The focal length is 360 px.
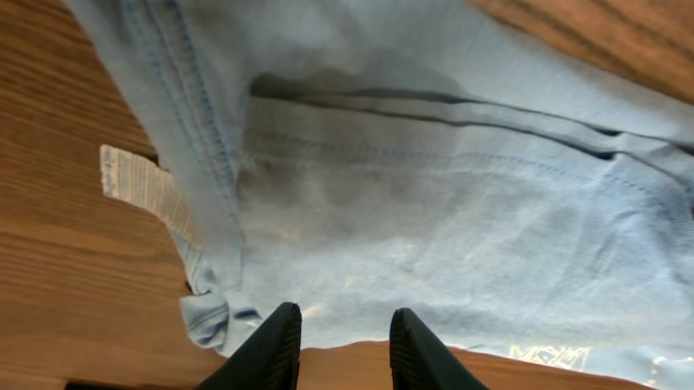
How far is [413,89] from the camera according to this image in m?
0.107

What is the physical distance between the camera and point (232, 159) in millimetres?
122

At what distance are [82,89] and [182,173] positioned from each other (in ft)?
0.128

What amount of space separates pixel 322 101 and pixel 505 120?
0.191 ft

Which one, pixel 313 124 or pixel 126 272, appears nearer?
pixel 313 124

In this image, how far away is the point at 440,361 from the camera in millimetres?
64

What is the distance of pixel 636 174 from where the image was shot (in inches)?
4.90

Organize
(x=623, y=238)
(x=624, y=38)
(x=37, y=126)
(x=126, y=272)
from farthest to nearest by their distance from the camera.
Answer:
(x=126, y=272) → (x=623, y=238) → (x=37, y=126) → (x=624, y=38)

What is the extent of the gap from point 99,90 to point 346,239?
0.318 feet

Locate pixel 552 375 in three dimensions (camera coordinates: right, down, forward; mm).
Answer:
(150, 132, 255)

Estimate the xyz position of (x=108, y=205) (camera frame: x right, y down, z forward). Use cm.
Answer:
(-9.9, 0.4, 14.6)

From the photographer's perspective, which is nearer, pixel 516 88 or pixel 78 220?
pixel 516 88

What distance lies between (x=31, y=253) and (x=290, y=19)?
0.564 feet

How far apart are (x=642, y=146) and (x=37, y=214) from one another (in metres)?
0.236

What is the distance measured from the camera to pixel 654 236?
14.0cm

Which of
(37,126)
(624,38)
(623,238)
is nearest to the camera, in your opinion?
(624,38)

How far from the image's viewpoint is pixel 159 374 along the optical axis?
26.6cm

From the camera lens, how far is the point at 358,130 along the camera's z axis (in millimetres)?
115

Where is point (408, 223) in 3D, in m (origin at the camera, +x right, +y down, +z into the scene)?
(0.024, 0.011, 0.138)

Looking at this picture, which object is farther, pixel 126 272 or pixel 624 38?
pixel 126 272

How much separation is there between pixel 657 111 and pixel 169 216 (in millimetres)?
176

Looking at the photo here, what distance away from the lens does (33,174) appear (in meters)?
0.135

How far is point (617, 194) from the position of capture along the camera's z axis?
12.9cm
